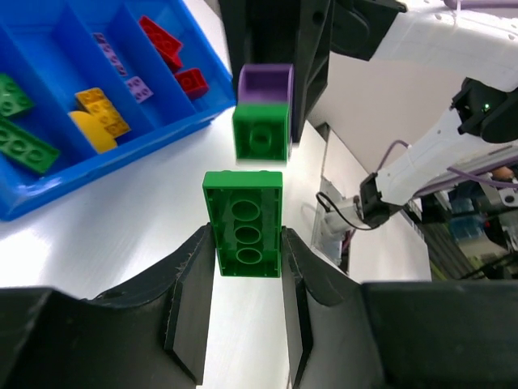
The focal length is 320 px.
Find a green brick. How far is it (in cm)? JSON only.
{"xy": [244, 200], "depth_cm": 12.9}
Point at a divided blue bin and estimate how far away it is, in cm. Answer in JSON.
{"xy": [51, 54], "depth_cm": 37.9}
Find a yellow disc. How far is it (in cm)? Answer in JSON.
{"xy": [103, 142], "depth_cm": 35.2}
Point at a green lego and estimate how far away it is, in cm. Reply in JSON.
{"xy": [20, 146], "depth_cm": 31.4}
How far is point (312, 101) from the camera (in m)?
0.24
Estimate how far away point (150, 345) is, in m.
0.06
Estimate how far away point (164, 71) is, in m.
0.43
